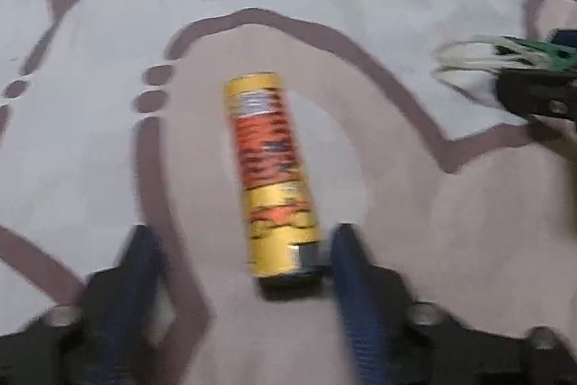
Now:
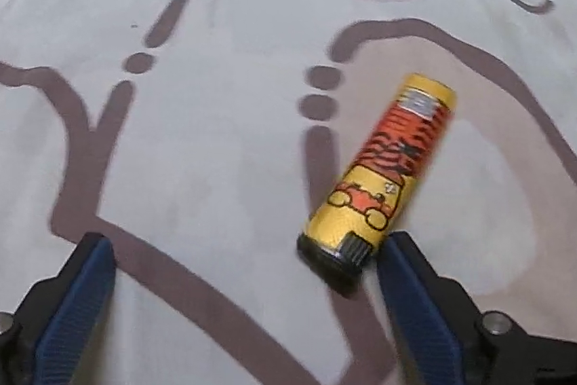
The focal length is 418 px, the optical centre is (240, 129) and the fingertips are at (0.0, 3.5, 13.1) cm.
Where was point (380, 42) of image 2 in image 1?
[214, 35]
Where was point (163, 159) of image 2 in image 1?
[27, 163]
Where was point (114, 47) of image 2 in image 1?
out of view
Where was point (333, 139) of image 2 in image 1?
[161, 126]
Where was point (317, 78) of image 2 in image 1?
[153, 77]
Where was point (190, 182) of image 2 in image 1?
[45, 178]
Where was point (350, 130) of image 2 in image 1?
[178, 115]
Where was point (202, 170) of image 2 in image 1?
[54, 168]
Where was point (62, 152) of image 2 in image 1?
out of view
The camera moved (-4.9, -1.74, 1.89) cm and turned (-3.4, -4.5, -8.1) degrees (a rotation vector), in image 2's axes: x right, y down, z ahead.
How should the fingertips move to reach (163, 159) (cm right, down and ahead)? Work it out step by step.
Same point in image 1: (27, 163)
Lens distortion: too large to triangulate
Estimated depth: about 14.3 cm
Right of the camera = (x - centre x) * depth / focal length = (163 - 240) * 14.3 / 418 = -2.6 cm
Down from the camera = (y - centre y) * depth / focal length = (159 - 129) * 14.3 / 418 = 1.0 cm
From the fingertips = (right, down, depth) - fingertips = (-2.6, 1.0, 14.3) - (0.0, 3.5, 13.1) = (-2.6, -2.5, 1.2) cm
If I closed now, would that point be between the fingertips? no
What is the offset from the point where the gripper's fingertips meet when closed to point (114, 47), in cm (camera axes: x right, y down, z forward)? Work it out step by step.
Same point in image 1: out of view, so can't triangulate
Estimated depth: about 17.8 cm
Right of the camera: about -5.6 cm
Down from the camera: about -3.7 cm
From the fingertips = (right, down, depth) - fingertips = (-5.6, -3.7, 17.8) - (0.0, 3.5, 13.1) = (-5.6, -7.2, 4.7) cm
If I closed now, would that point be between the fingertips? no
